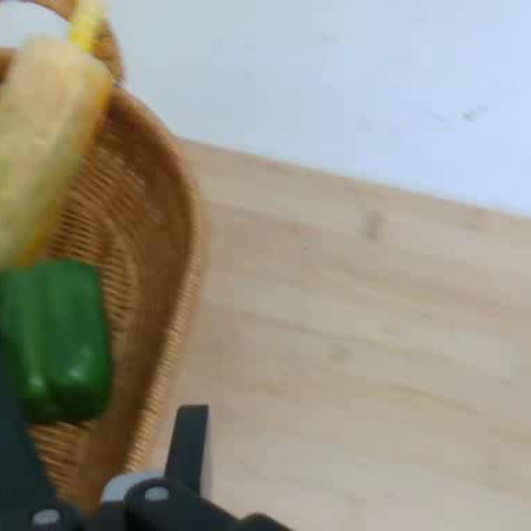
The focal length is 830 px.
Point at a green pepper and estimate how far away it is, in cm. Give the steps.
Position in the image: (44, 304)
Edge pixels: (37, 264), (65, 421)
Size in the image = √((65 − 37)² + (421 − 264)²) = 159 px
Real size ≈ 8.5 cm
Depth = focal length × real size ÷ size in the image = 830 × 8.5 ÷ 159 = 44.4 cm
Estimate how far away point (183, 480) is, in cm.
14.5
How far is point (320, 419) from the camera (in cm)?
48.7
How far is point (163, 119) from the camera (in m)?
0.600
